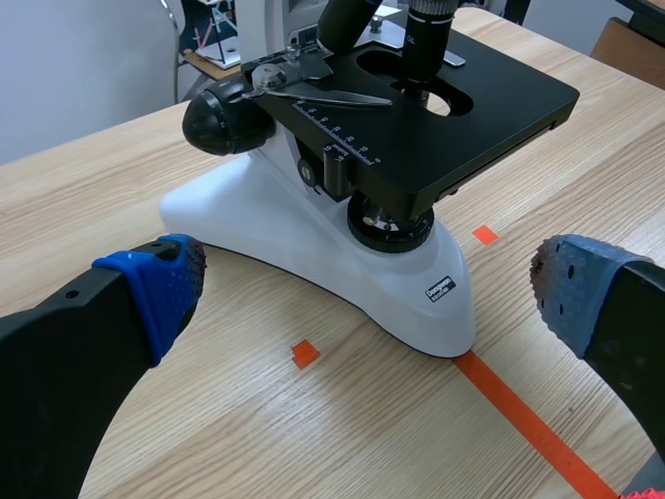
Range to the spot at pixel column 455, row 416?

Maybe 29.8 cm.

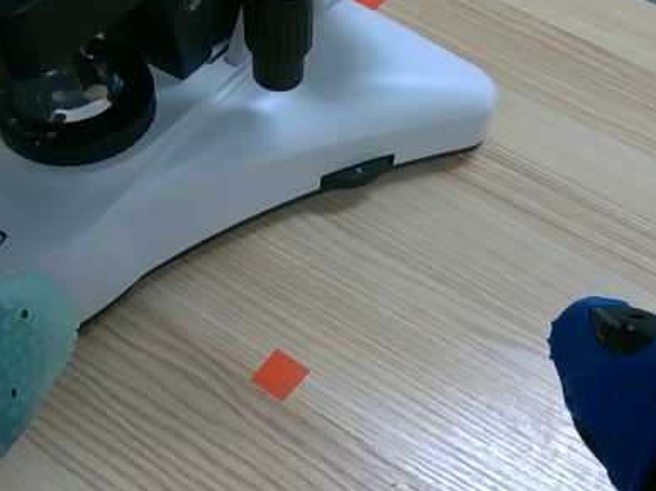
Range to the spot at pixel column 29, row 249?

Maybe 26.6 cm.

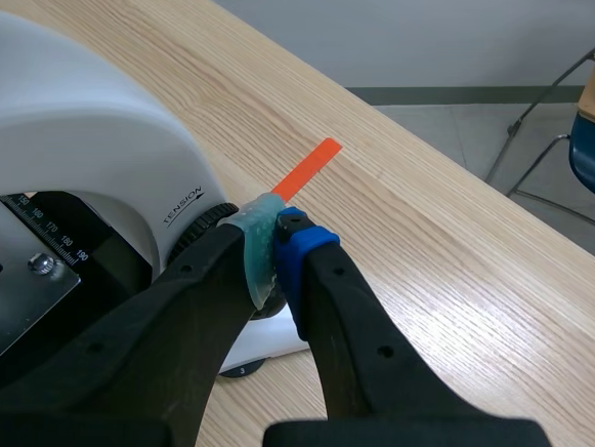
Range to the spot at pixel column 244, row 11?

Maybe 101.5 cm.

